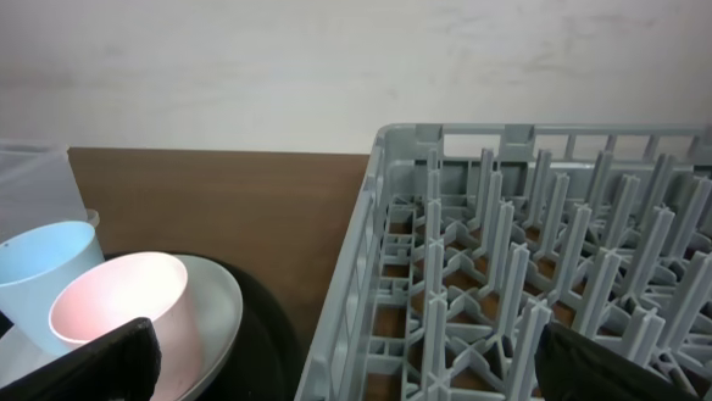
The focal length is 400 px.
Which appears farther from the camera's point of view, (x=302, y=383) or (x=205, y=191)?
(x=205, y=191)

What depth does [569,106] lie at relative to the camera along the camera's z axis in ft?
1.823

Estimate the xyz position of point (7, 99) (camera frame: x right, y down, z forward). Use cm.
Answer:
(-65.6, -19.1, 71.8)

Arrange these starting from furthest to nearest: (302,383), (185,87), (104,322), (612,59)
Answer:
(185,87) → (612,59) → (104,322) → (302,383)

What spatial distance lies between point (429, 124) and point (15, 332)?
1.378ft

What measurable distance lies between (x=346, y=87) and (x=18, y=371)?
1.609 feet

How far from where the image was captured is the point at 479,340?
289mm

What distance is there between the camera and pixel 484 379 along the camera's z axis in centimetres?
26.8

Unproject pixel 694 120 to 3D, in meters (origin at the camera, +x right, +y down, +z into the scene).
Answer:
(0.452, -0.108, 0.536)

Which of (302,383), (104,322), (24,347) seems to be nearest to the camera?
(302,383)

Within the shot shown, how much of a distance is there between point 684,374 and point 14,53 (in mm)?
981

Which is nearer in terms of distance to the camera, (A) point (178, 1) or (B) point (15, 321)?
(B) point (15, 321)

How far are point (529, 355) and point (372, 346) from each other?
109mm

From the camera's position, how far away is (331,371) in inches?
7.35

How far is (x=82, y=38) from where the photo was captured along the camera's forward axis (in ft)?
2.076

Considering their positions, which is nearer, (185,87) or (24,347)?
(24,347)

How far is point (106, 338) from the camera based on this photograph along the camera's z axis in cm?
7.8

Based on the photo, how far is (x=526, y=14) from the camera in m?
0.508

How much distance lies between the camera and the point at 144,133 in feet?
2.305

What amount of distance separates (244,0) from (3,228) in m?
0.410

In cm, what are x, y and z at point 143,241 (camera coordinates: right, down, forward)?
(-24.7, 4.8, 45.2)

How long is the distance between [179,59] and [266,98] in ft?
0.501

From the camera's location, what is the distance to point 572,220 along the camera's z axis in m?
0.300
